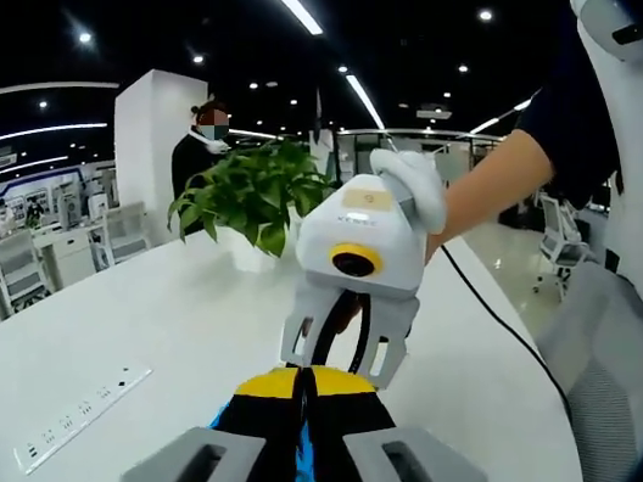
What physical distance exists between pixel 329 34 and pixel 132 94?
2.708 m

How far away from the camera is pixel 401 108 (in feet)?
16.809

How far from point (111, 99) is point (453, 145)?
6.917 meters

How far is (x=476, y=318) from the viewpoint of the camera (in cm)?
39.4

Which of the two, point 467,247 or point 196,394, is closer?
point 196,394

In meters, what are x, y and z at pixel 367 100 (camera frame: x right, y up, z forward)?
(0.951, 2.811, 4.551)

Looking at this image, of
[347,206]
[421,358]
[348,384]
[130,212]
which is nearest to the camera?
[348,384]

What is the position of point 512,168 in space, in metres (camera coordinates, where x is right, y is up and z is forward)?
(0.186, 0.071, 0.192)

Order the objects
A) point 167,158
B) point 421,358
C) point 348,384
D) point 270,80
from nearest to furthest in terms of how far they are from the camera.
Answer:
point 348,384
point 421,358
point 167,158
point 270,80

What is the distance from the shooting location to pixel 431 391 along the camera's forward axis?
0.256 metres

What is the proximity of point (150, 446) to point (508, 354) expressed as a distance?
0.488 meters

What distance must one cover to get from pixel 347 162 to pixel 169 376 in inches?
223.88

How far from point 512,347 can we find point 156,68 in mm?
4088

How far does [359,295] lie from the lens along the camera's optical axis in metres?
0.172

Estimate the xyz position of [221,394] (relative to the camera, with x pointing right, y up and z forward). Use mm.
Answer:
(-121, -190, 258)

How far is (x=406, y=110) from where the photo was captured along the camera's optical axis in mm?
5106

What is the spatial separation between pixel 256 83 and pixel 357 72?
1697 millimetres

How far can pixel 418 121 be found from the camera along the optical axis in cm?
523.7

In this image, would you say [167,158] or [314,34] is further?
[167,158]

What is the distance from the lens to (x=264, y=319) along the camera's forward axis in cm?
43.5

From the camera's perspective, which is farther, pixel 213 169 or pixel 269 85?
pixel 269 85

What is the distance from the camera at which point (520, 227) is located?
423.3cm

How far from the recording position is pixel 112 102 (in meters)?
2.718
